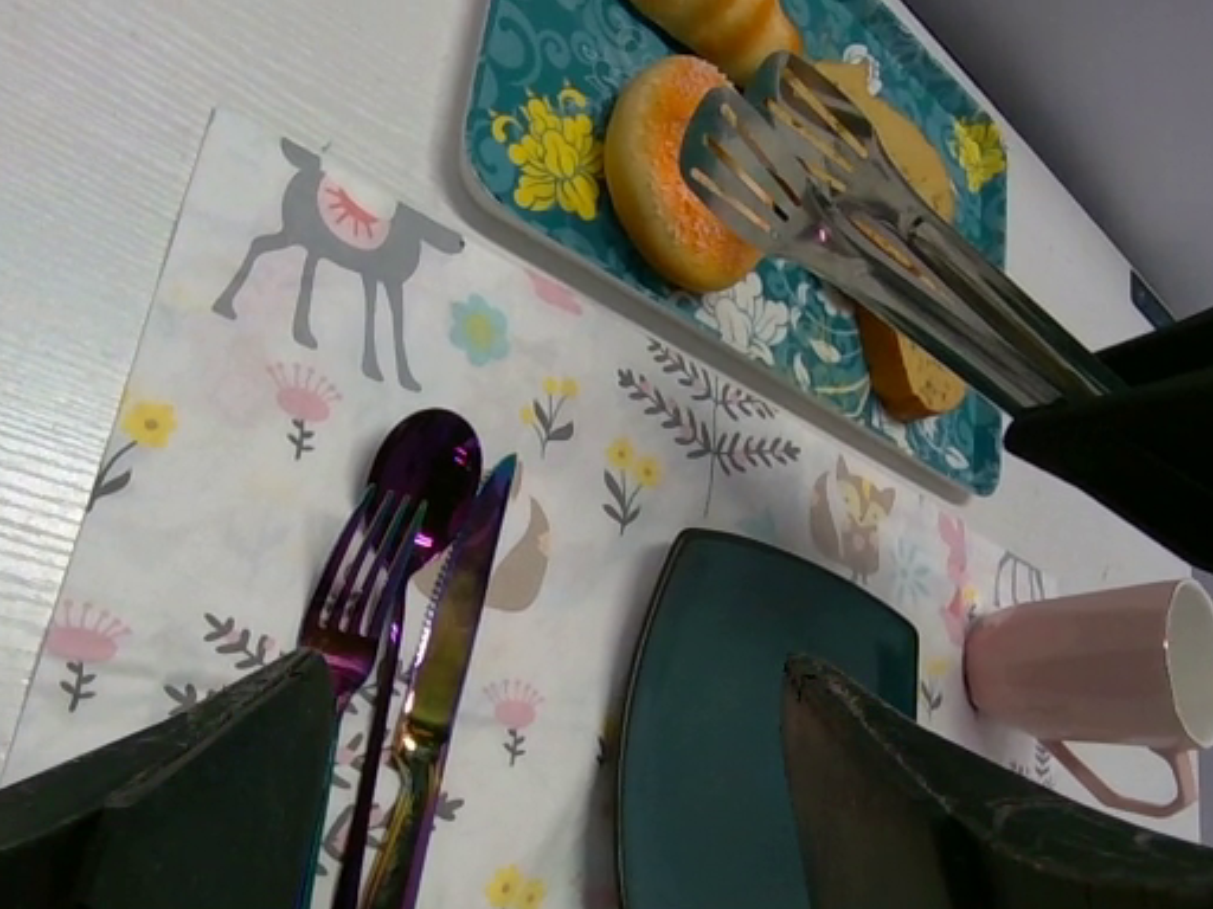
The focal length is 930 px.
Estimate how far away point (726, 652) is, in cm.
37.8
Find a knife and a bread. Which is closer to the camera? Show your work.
Knife: pixel (422, 737), depth ≈ 30.6 cm
Bread: pixel (685, 242), depth ≈ 37.6 cm
Depths: 30.6 < 37.6
Closer to the camera: knife
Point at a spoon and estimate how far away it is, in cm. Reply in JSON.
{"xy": [427, 460], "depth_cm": 29.7}
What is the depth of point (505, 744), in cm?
32.9
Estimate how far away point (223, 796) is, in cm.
10.5
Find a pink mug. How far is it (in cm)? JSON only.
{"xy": [1117, 666], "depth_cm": 44.9}
